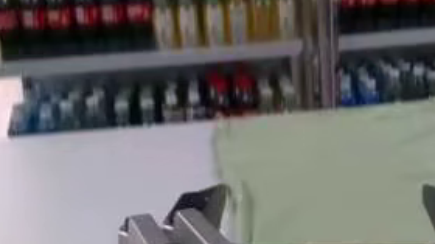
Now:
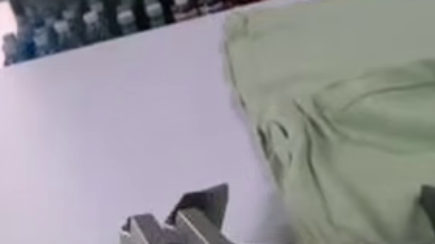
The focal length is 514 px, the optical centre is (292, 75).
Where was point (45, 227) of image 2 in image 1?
[79, 224]
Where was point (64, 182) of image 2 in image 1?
[91, 203]
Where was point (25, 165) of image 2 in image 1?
[65, 191]
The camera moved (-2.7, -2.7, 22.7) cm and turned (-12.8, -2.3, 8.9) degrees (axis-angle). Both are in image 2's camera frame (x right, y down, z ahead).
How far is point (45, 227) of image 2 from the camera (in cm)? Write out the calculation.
Match in image 1: (79, 224)
Lens distortion: small
Corrected for the turn = (79, 224) rotated by (12.8, 2.3, -8.9) degrees = (127, 132)
Shift in y = 132 - 227 = -95 px
Pixels from centre = 132 - 75 = 57 px
Depth = (focal length * move down - pixels from centre * move ahead) / shift = (514 * (-2.7) - 57 * 22.7) / (-95) = (-1387.8 - 1293.9) / (-95) = -2681.7 / (-95) = 28.2 cm
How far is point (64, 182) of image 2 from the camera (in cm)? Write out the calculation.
Match in image 1: (91, 203)
Lens distortion: small
Corrected for the turn = (91, 203) rotated by (12.8, 2.3, -8.9) degrees = (133, 111)
Shift in y = 111 - 182 = -71 px
Pixels from centre = 111 - 75 = 36 px
Depth = (focal length * move down - pixels from centre * move ahead) / shift = (514 * (-2.7) - 36 * 22.7) / (-71) = (-1387.8 - 817.2) / (-71) = -2205 / (-71) = 31.1 cm
